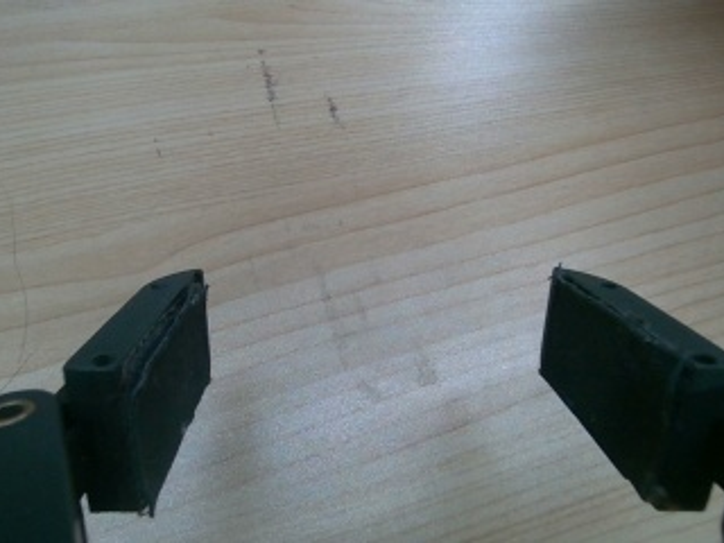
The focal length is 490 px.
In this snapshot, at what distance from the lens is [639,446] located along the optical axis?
7.8 cm

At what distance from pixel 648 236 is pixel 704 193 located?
32 millimetres

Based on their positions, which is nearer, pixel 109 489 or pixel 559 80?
pixel 109 489

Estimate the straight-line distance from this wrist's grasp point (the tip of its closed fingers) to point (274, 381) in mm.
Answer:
38

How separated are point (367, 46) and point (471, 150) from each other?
0.066 meters

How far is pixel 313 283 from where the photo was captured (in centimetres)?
14.8

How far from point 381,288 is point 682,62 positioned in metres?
0.168

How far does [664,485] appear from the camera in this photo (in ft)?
0.245

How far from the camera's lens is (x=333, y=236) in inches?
6.15

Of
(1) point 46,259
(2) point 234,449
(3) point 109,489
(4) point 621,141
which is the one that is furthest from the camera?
(4) point 621,141

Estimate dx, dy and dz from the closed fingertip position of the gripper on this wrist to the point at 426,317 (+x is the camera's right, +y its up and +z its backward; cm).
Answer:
(1.7, -0.6, -3.1)

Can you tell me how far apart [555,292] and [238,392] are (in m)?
0.083

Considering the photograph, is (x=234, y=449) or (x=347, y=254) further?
(x=347, y=254)

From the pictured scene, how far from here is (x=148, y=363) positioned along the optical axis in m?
0.069

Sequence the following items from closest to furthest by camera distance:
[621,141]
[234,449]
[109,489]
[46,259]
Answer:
1. [109,489]
2. [234,449]
3. [46,259]
4. [621,141]

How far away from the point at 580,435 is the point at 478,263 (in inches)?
2.17

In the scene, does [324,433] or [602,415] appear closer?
[602,415]

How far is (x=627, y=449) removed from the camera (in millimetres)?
81

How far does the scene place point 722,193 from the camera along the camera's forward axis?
17.8 cm

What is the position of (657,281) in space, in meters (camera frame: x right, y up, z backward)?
(0.091, -0.003, -0.158)

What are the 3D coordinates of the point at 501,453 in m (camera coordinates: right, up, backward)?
(0.035, -0.047, -0.129)

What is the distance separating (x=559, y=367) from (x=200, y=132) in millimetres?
140

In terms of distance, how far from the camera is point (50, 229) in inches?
5.84

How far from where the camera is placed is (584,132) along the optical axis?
0.614 ft

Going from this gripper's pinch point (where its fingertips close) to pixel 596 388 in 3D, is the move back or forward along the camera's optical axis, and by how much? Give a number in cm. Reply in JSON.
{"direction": "back", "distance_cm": 2.7}

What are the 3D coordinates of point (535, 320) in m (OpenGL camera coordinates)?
(0.050, -0.014, -0.148)

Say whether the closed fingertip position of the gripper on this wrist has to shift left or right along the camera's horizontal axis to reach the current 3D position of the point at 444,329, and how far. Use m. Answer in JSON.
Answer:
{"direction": "right", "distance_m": 0.022}
